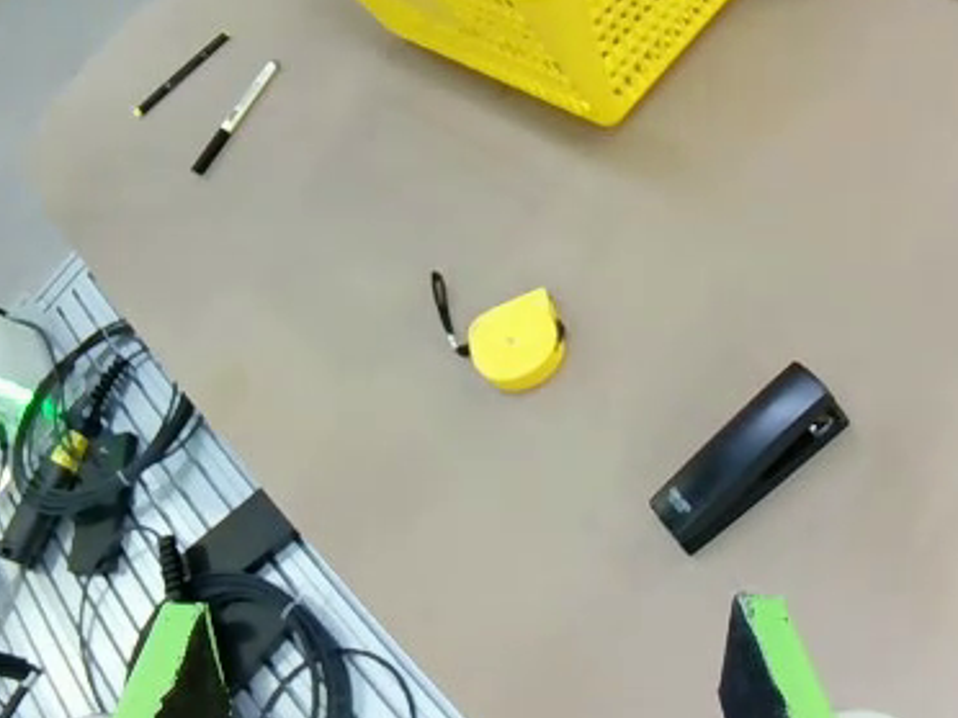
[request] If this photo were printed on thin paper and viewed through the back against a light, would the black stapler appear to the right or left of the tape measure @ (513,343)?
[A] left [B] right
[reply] [A] left
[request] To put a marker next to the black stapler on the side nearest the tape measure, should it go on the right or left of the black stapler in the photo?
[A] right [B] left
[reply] [B] left
